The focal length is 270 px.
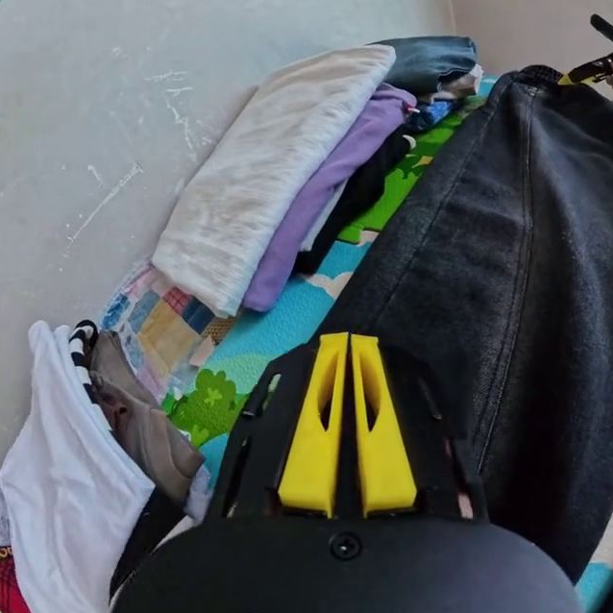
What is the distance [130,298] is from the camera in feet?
1.663

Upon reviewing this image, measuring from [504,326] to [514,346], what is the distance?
0.063ft

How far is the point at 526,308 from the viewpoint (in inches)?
7.07

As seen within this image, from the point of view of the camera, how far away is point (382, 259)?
0.271 m

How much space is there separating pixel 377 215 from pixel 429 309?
17.1cm

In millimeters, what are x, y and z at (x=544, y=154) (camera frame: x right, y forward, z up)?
(298, 235, 214)

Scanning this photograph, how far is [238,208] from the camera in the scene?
30.2cm

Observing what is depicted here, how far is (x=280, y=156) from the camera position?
30.7 cm

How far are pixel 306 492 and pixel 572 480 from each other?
0.623ft

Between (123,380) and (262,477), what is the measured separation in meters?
0.336

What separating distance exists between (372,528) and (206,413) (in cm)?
27.9

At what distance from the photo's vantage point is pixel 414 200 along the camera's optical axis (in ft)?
0.972

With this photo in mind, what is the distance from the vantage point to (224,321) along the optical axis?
35.5cm

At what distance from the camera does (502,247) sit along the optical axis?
0.215 m

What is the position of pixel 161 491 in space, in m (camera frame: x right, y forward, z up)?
(-0.130, 0.181, -0.150)

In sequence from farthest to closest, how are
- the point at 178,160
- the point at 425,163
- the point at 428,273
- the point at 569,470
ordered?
the point at 178,160, the point at 425,163, the point at 428,273, the point at 569,470

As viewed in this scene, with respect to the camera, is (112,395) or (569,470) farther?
(112,395)

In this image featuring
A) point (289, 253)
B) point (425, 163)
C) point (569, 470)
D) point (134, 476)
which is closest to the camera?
point (569, 470)

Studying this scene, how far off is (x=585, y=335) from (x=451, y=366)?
0.117 meters

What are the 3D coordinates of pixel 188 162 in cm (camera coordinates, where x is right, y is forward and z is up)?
(-25.4, 50.9, 30.0)

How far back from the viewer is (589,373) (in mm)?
122

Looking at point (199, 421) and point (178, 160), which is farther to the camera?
point (178, 160)
